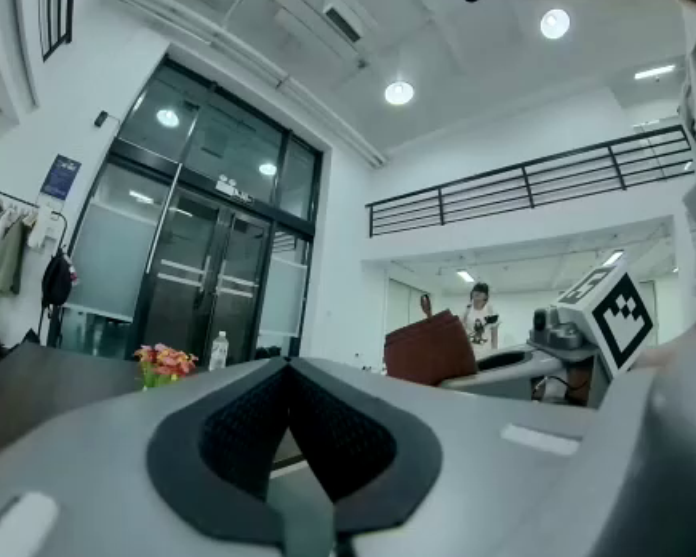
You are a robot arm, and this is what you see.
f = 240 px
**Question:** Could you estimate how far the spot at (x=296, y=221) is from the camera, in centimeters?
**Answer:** It's about 390.7 centimeters away.

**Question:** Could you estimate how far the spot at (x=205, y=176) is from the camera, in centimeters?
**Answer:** It's about 261.1 centimeters away.

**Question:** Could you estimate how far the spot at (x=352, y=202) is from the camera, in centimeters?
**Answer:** It's about 476.2 centimeters away.

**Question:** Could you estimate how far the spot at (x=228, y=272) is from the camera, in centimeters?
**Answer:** It's about 300.4 centimeters away.

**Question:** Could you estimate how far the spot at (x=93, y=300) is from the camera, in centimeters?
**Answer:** It's about 169.6 centimeters away.

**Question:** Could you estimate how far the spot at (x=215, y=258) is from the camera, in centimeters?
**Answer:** It's about 284.8 centimeters away.

